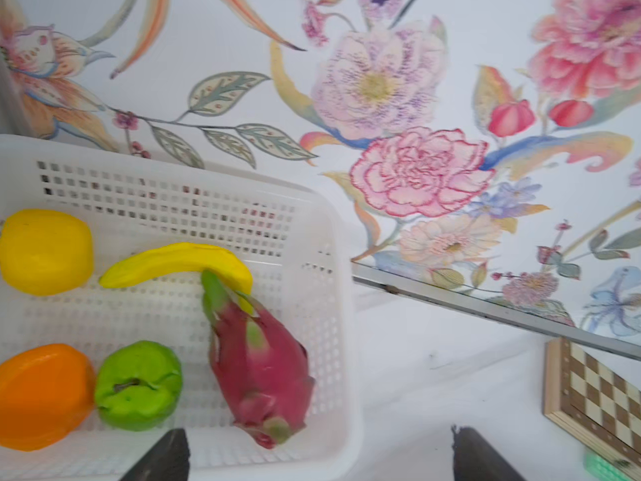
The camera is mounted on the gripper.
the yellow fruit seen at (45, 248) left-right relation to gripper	Left
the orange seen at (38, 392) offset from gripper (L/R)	21.3 centimetres left
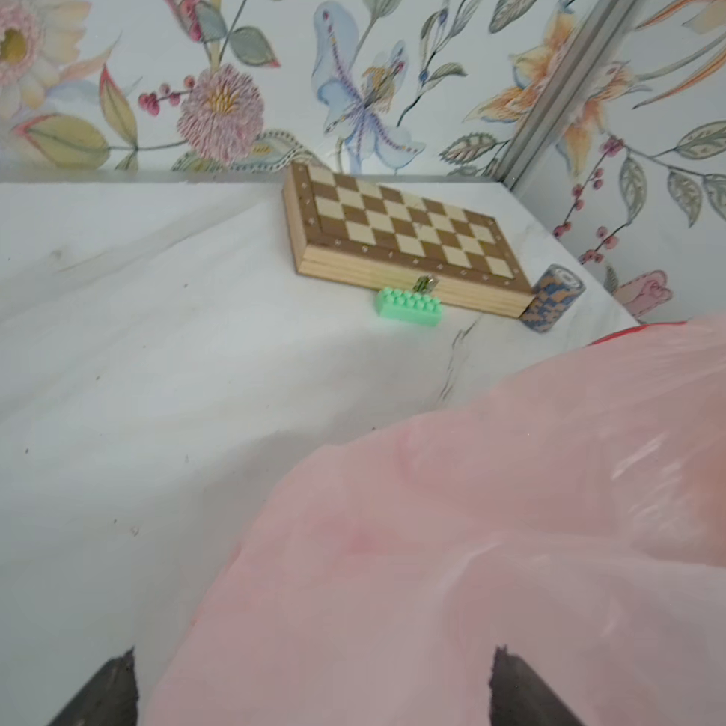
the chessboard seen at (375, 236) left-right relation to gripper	Right
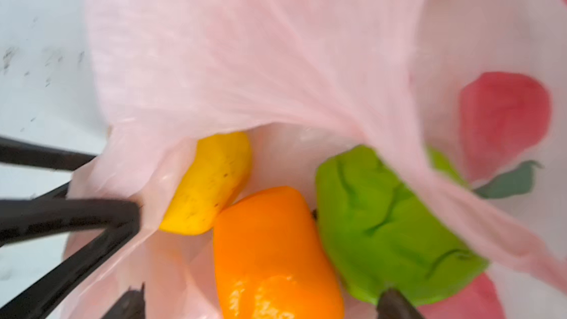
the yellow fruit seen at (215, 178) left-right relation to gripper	Left
